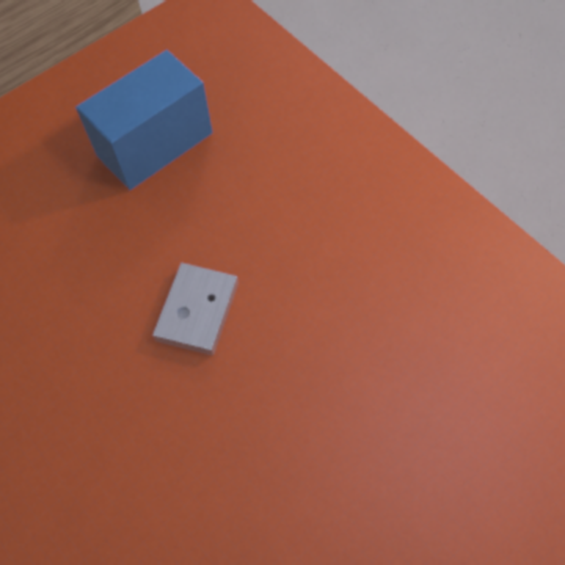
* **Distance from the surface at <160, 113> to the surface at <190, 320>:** 16.9 cm
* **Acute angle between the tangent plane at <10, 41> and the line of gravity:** 0°
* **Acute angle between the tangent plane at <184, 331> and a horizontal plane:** 1°
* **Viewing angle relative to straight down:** 26°
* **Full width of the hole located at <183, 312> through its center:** 1.1 cm
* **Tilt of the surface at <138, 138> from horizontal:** 90°
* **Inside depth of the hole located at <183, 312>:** 0.5 cm
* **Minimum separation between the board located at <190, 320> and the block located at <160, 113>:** 9.2 cm
